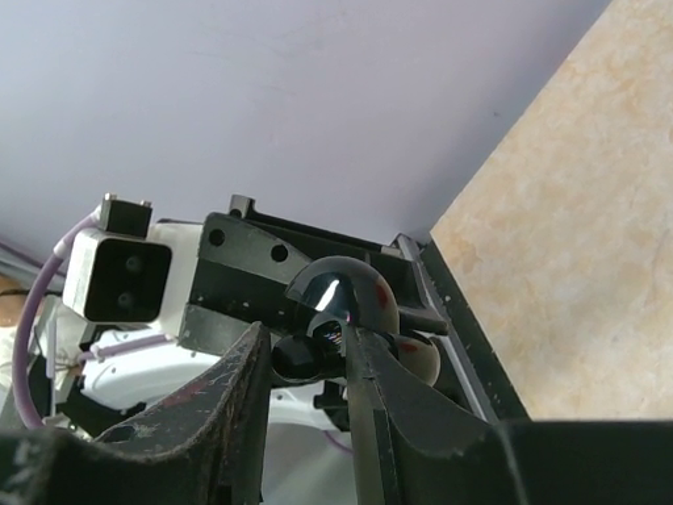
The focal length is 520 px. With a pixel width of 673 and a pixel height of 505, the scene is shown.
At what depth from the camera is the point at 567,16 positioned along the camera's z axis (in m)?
0.633

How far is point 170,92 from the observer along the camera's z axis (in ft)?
2.017

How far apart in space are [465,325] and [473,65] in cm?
32.6

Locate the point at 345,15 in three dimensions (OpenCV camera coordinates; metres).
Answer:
(0.010, -0.274, 0.598)

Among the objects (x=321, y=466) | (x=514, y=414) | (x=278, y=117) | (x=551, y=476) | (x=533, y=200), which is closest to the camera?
(x=551, y=476)

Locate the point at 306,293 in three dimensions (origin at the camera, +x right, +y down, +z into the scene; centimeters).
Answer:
(-0.9, 1.3, 16.0)

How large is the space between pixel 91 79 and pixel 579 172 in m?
0.545

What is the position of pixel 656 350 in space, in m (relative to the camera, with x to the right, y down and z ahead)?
(0.237, 0.073, 0.382)

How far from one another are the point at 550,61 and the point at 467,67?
107mm

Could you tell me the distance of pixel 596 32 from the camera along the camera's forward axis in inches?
22.83

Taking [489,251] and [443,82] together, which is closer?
[489,251]

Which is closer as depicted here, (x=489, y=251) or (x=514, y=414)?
(x=514, y=414)

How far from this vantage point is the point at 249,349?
4.54 inches

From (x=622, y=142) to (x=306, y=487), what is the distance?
1.901ft

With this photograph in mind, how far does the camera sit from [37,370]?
2.032ft

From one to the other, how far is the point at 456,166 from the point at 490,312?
25.7 cm

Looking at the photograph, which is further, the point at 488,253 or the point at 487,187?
the point at 487,187

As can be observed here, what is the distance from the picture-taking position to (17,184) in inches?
25.56

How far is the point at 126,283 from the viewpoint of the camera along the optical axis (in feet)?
0.794

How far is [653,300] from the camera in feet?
1.305

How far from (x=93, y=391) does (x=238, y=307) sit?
0.977 feet

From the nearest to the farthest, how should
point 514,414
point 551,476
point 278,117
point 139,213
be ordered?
1. point 551,476
2. point 139,213
3. point 514,414
4. point 278,117

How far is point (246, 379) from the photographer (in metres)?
0.100
